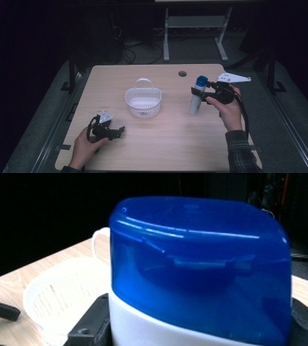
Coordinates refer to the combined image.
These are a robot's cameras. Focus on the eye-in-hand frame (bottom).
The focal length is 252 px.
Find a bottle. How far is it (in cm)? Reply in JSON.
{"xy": [197, 324], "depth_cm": 6.6}
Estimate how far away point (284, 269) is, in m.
0.07
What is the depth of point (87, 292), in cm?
38.8
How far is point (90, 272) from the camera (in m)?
0.37
